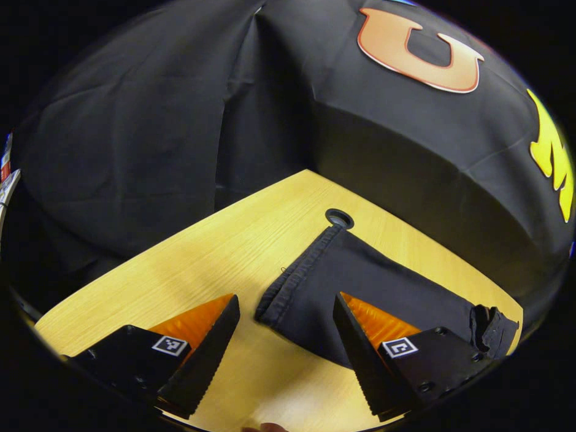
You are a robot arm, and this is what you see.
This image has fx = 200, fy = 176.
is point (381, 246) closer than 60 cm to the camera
yes
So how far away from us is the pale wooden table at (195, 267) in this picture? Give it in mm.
around 172 mm
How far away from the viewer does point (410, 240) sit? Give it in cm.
around 31.7 cm
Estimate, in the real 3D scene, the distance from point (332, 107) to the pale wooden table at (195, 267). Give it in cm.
around 37.6 cm
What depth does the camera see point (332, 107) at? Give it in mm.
around 321 mm
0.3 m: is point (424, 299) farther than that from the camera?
no
